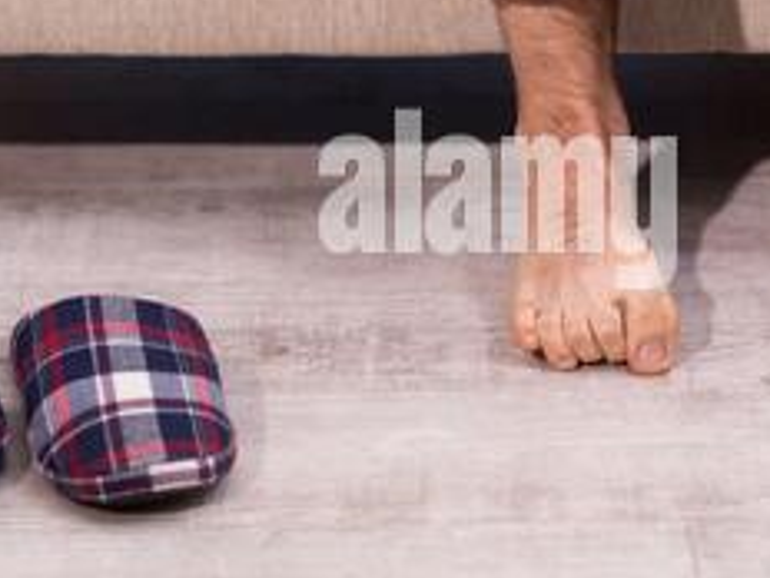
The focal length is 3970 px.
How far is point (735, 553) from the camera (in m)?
2.160
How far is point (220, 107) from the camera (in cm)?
292.3
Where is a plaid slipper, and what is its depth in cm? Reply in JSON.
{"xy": [121, 400], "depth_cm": 220.3}
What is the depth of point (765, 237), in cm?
260.9
